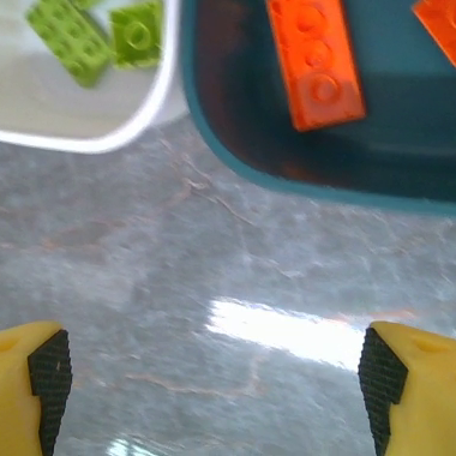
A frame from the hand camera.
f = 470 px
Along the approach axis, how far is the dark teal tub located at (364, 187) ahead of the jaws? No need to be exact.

About 77 mm.

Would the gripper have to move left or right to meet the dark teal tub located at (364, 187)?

Right.

